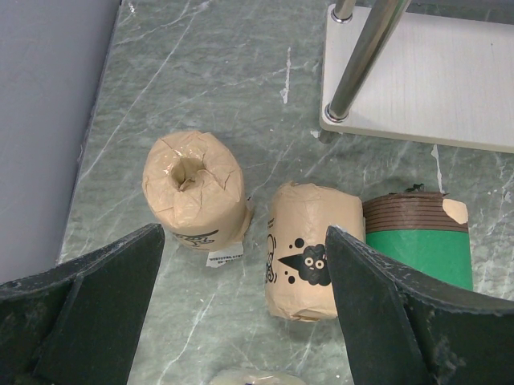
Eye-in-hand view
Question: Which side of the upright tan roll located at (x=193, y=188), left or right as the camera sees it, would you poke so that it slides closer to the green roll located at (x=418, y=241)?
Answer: left

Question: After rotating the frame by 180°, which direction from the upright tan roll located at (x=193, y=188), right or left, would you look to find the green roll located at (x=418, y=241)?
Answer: left

